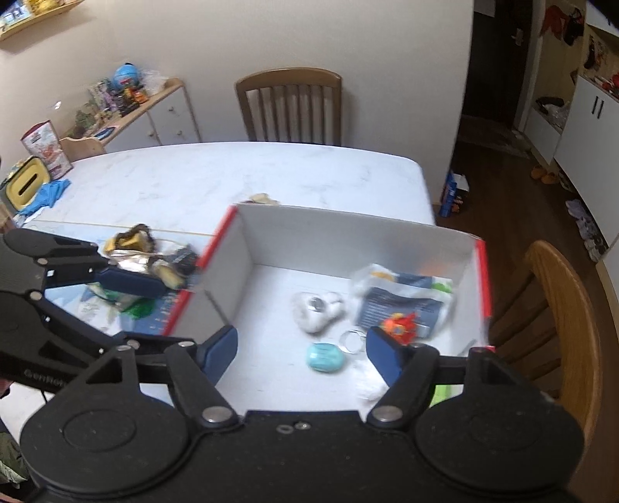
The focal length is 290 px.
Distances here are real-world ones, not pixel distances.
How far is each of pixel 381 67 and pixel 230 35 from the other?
655mm

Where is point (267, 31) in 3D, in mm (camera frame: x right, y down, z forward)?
(-151, -956, 891)

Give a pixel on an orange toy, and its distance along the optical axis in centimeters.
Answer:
(400, 327), 29.0 centimeters

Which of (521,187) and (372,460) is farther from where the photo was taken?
(521,187)

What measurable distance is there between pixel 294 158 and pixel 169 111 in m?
0.928

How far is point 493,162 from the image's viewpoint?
1.815 meters

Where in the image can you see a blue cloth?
[48, 197]

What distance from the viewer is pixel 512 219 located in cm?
143.6

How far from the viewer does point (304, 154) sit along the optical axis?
0.574 meters

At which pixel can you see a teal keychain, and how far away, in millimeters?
[324,358], 288 millimeters

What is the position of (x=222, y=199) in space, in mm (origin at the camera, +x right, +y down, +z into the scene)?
(-150, -120, 506)

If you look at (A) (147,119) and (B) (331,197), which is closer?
(B) (331,197)

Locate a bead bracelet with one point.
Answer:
(129,238)

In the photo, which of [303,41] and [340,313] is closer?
[340,313]

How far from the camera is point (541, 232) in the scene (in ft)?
4.449

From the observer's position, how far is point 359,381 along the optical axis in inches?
11.01

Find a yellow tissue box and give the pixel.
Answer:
(26, 186)

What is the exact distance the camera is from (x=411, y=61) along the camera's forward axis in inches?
34.87

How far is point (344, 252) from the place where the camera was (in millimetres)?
337

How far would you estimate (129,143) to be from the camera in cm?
89.7

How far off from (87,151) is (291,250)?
962mm

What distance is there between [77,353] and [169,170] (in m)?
0.604
